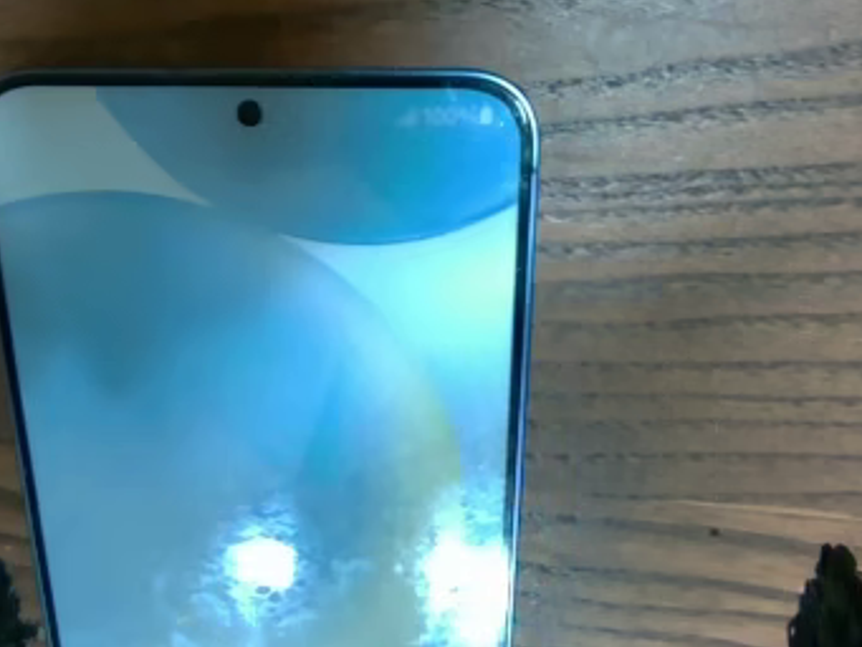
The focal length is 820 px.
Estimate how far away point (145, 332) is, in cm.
11.6
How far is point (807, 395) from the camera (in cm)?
13.1
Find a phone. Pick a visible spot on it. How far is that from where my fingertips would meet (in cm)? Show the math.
Where the fingertips would meet: pixel (413, 605), depth ≈ 9.5 cm
Phone: pixel (259, 226), depth ≈ 11.2 cm
Ahead = object depth − fingertip depth = 11.2 − 9.5 = 1.7 cm
Right of the fingertips ≈ -2.1 cm
Down from the fingertips ≈ -4.6 cm
Distance = √(ahead² + right² + down²) = √(1.7² + (-2.1)² + (-4.6)²) = 5.3 cm
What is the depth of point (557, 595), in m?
0.142
